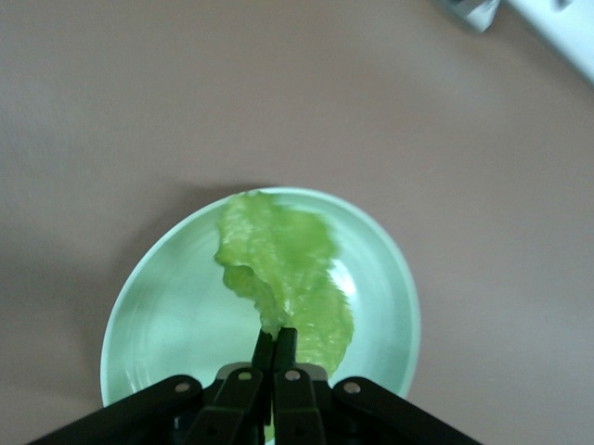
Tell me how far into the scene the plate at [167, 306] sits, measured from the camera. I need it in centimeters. approx. 20.2 centimeters
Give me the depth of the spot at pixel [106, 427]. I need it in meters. approx. 0.092 meters
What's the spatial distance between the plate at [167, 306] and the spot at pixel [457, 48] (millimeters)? approx. 277 millimeters
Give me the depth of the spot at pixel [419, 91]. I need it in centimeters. approx. 26.5 centimeters
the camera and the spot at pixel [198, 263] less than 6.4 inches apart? nope
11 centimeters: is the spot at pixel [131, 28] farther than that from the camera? yep
